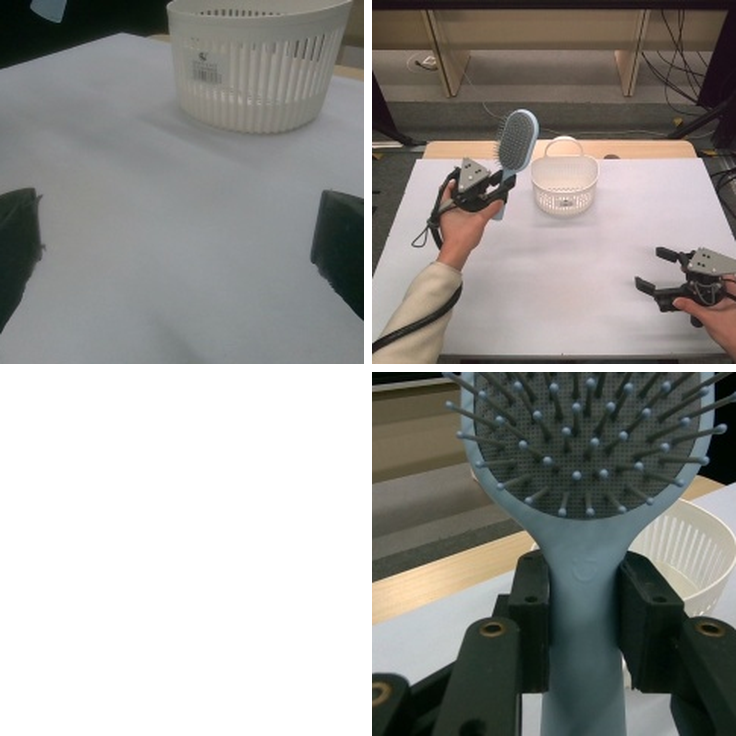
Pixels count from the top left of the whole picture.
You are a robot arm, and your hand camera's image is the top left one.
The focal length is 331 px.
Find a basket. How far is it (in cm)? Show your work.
Position in the image: (257, 64)
Edge pixels: (173, 66), (333, 66)
Size in pixels = 333 − 173 = 160 px
Real size ≈ 13.9 cm
Depth = focal length × real size ÷ size in pixels = 331 × 13.9 ÷ 160 = 28.8 cm
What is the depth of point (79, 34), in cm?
67.8
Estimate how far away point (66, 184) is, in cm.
27.0
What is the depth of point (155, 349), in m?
0.159
